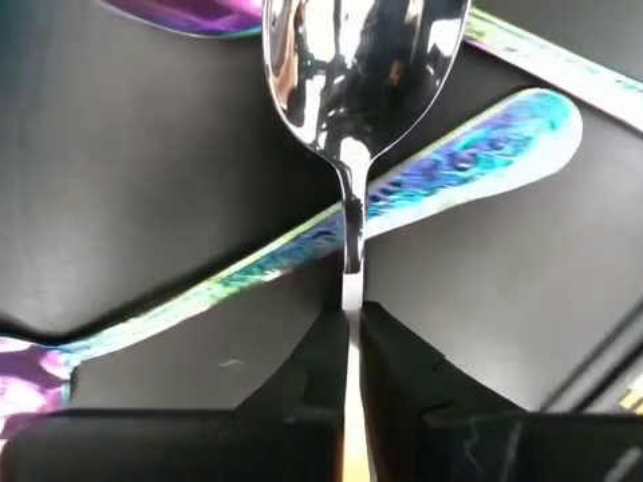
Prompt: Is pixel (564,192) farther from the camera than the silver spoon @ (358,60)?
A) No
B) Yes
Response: B)

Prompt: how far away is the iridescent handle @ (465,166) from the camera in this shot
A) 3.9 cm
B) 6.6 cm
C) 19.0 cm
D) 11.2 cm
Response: D)

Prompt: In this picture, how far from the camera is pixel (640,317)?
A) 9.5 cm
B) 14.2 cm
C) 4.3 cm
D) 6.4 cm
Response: B)

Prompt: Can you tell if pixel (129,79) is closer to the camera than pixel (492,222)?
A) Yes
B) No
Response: A)

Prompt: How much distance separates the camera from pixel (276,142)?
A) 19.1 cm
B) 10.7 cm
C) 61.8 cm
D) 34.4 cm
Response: B)

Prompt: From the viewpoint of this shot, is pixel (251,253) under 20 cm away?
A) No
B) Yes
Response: B)

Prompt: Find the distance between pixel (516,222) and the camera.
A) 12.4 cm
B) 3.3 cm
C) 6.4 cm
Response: A)

